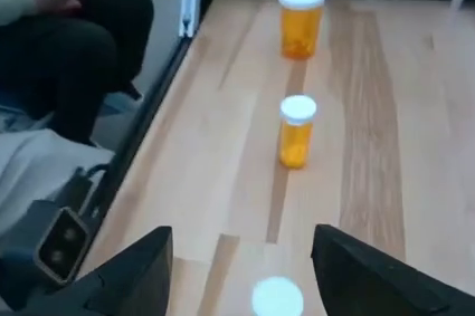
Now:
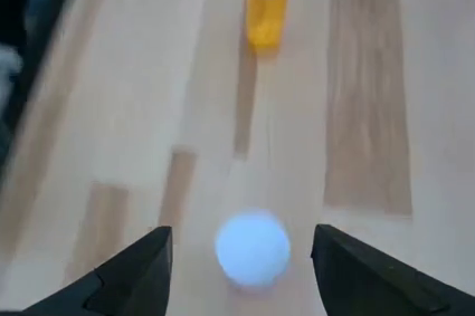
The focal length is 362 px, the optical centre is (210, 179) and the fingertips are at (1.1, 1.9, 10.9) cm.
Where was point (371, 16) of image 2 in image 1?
[377, 143]
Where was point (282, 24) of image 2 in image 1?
[307, 146]
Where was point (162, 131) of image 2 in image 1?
[212, 220]
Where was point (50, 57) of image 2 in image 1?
[136, 159]
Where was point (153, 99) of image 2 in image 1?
[207, 196]
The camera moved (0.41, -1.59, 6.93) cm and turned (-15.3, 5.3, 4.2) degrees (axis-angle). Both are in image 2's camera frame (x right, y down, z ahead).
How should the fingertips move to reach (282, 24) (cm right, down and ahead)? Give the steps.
Same point in image 1: (307, 146)
Lens distortion: small, but there's too little parallax to triangulate reliably
Estimated depth ≈ 21.9 cm
Right of the camera = (x - centre x) × depth / focal length = (282 - 210) × 21.9 / 362 = 4.4 cm
Down from the camera = (y - centre y) × depth / focal length = (24 - 179) × 21.9 / 362 = -9.4 cm
From the fingertips = (right, down, depth) - fingertips = (4.4, -9.4, 21.9) - (1.1, 1.9, 10.9) = (3.3, -11.3, 11.0) cm
Between the fingers? no
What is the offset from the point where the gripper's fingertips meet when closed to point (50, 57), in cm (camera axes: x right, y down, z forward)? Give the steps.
Same point in image 1: (136, 159)
Lens distortion: small
Without the rotation = (136, 159) rotated by (15.3, -5.3, -4.2) degrees = (90, 64)
Parallax in x = 90 - 50 = 40 px
Pixels from centre = 90 - 210 = -120 px
Depth = (focal length × move right - pixels from centre × move ahead) / parallax = (362 × 0.41 - (-120) × 6.93) / 40 = (148.42 - (-831.6)) / 40 = 980.02 / 40 = 24.5 cm
Right of the camera = (x - centre x) × depth / focal length = (50 - 210) × 24.5 / 362 = -10.8 cm
Down from the camera = (y - centre y) × depth / focal length = (57 - 179) × 24.5 / 362 = -8.3 cm
From the fingertips = (right, down, depth) - fingertips = (-10.8, -8.3, 24.5) - (1.1, 1.9, 10.9) = (-11.9, -10.2, 13.6) cm
Between the fingers? no
